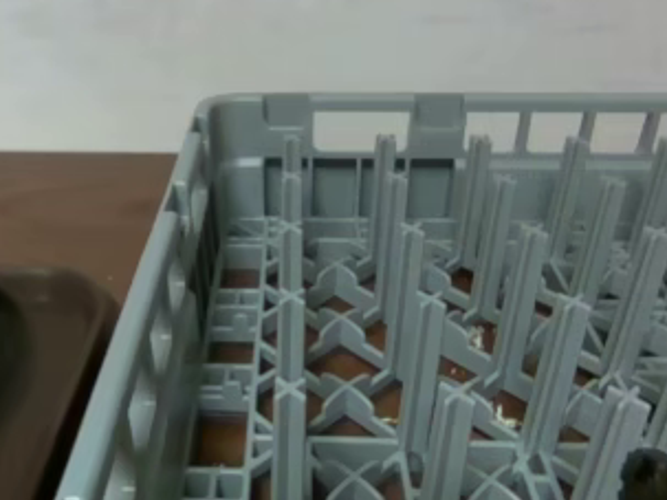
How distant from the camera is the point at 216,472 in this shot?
30.3 cm

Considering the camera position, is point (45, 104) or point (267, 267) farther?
point (45, 104)

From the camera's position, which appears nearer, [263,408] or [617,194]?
[263,408]

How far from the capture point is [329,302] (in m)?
0.435

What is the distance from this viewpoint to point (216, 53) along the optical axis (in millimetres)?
571

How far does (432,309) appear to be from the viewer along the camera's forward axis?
0.299 meters

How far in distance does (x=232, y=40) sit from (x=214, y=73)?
0.101ft

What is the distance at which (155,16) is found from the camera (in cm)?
55.4

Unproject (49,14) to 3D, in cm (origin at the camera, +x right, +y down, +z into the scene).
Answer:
(-22.8, -18.9, 54.9)

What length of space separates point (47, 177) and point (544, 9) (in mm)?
413

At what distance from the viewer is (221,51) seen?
1.870 feet

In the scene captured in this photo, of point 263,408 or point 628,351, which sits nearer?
point 263,408

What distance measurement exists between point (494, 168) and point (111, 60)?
0.318 metres

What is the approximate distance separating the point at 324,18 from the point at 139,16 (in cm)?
14.6

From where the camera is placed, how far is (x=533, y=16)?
56.7cm

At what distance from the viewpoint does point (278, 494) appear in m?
0.265

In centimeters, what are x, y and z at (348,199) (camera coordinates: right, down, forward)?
(0.9, -3.4, 48.8)

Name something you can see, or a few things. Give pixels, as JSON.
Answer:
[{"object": "rack pegs", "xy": [476, 410]}]
